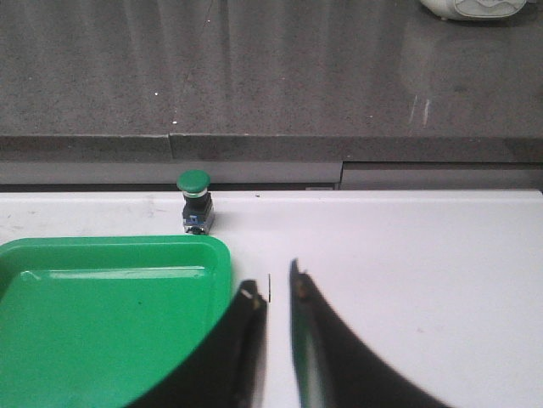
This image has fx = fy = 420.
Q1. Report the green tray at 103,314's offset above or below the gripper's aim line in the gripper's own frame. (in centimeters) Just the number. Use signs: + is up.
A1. -19.4

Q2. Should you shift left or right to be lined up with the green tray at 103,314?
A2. left

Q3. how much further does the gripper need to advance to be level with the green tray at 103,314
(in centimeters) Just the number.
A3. 25.9

